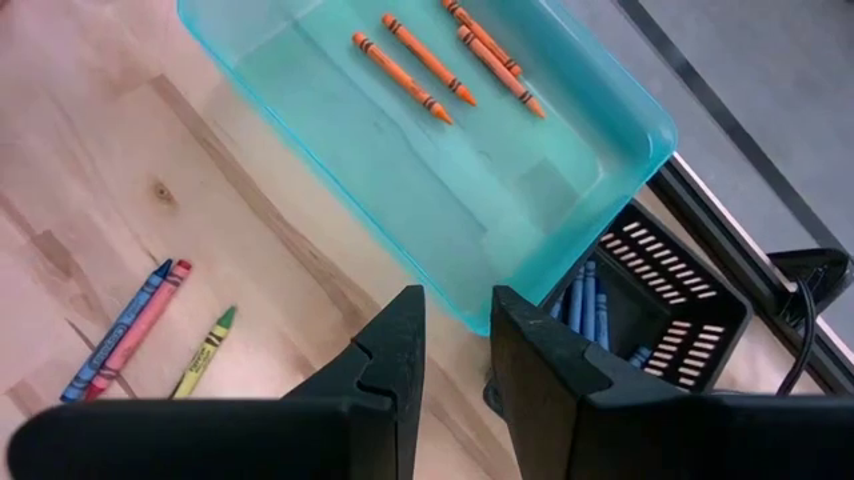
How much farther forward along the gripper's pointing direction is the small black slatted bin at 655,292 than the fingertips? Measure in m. around 0.182 meters
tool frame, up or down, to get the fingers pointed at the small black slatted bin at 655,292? down
